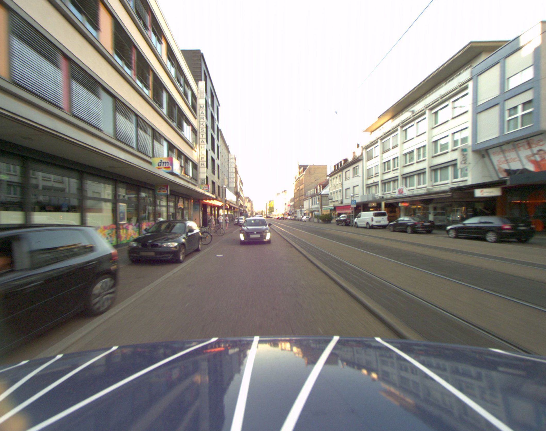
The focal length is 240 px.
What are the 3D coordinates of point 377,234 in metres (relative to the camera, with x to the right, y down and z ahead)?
(8.19, 1.53, 19.35)

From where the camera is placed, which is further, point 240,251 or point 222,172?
point 222,172

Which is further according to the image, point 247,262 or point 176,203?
point 176,203

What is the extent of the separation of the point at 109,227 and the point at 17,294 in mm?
8938

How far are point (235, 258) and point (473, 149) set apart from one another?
2053cm

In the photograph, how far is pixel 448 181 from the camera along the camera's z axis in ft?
73.2

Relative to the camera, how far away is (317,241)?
13.6 meters

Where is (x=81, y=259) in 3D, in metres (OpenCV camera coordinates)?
(-2.98, 0.68, 3.43)

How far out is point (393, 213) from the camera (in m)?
38.2

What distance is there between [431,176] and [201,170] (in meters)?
23.3

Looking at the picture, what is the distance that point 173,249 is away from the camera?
24.0ft

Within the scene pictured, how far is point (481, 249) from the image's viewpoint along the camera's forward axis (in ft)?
37.4

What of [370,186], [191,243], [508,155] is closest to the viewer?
[191,243]

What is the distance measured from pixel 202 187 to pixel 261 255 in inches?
721

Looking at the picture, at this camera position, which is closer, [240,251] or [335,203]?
[240,251]

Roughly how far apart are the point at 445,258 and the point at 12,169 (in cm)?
1336

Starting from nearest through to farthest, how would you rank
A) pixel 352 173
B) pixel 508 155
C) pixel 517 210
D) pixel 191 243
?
pixel 191 243, pixel 508 155, pixel 517 210, pixel 352 173

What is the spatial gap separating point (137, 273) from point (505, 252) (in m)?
14.4

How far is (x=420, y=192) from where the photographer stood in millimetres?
25657

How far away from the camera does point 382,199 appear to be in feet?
97.6

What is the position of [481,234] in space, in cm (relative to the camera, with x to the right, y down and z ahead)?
(1162, 108, 1410)

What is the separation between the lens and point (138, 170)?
9.21m

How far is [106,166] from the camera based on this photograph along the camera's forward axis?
803 cm
